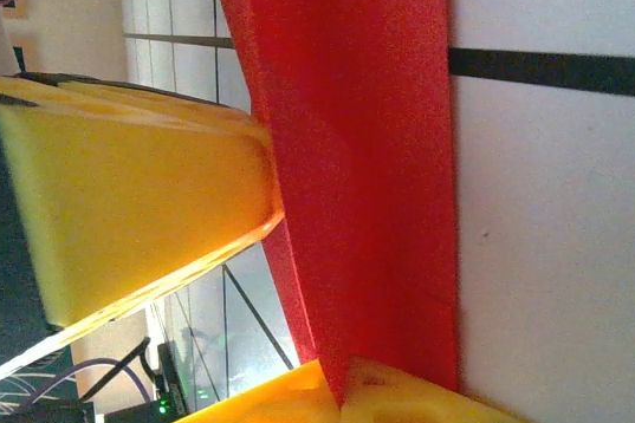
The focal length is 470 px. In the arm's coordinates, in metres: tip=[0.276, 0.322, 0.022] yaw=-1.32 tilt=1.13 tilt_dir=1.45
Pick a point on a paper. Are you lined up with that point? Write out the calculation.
Paper: pixel (365, 145)
Spot straight below the gripper: (391, 367)
Error right in the image ≈ 0.007 m, ignoring height (the point only appears left of the landing spot because of the viewpoint)
Error up in the image ≈ 0.047 m
Image right, in the arm's axes = (cos(yaw), sin(yaw)) = (cos(-1.32), sin(-1.32)) = (0.248, -0.969)
Image up, in the arm's axes = (-sin(yaw), cos(yaw)) = (0.969, 0.248)
Move = error right × image right + error up × image up = 0.007 × (0.248, -0.969) + 0.047 × (0.969, 0.248) = (0.047, 0.005) m
Target = tip + move = (0.276, 0.322) + (0.047, 0.005) = (0.323, 0.327) m
Distance to move = √(0.047² + 0.005²) = 0.047 m
Lined up (within 0.02 m)? 0.047 ≥ 0.02, so no
